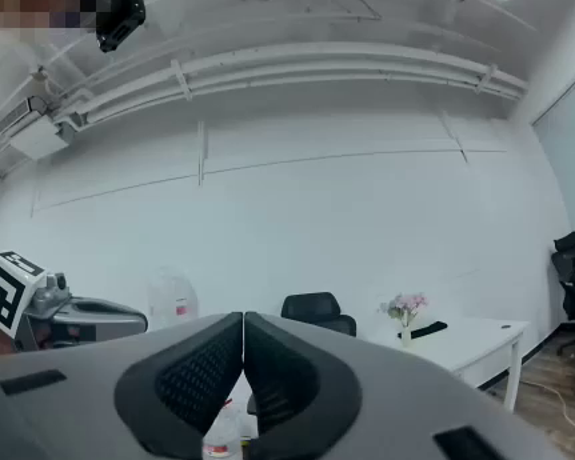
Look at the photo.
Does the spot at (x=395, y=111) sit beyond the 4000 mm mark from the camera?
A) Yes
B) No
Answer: B
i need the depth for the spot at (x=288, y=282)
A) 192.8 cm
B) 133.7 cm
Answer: B
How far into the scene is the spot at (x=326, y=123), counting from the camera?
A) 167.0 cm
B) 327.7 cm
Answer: A
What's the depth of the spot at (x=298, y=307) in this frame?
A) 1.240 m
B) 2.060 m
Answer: A
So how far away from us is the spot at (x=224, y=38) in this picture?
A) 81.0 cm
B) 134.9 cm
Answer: B
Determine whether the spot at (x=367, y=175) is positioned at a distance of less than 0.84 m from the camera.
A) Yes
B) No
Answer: B
